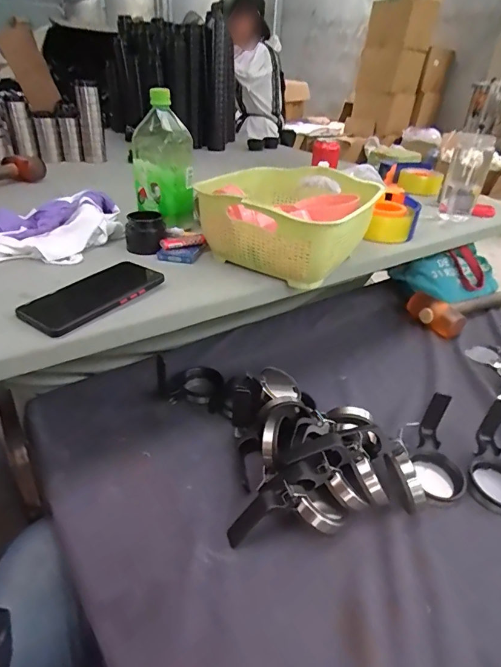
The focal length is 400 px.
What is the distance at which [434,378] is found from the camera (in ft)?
2.289

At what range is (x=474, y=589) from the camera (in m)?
0.434

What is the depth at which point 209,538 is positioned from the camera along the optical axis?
0.449 metres

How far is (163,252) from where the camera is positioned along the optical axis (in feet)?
2.015

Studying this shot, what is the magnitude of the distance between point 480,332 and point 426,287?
14.9 centimetres

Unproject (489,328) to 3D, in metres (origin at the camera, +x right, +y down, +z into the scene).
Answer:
(0.500, -0.011, 0.866)

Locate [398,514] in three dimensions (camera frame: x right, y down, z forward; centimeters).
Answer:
(17.3, 21.1, 48.7)

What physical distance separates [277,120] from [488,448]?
7.527 ft

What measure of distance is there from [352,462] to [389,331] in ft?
1.320

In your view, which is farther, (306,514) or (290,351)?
(290,351)

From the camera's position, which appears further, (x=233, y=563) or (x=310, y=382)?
(x=310, y=382)

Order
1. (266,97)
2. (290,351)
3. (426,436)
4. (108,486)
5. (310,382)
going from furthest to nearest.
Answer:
(266,97), (290,351), (310,382), (426,436), (108,486)

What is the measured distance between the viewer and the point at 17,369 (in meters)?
0.405

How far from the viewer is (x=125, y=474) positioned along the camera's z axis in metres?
0.503

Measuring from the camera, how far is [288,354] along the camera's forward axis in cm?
73.7

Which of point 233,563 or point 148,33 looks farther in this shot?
point 148,33

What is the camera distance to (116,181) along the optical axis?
3.658 feet

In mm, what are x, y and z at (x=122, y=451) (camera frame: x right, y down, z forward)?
(-170, 154, 533)

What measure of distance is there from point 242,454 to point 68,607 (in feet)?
0.846

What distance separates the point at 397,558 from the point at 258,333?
435mm

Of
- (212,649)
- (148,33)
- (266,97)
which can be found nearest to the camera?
(212,649)

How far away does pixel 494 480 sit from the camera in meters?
0.534

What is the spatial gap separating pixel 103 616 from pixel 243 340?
1.535ft
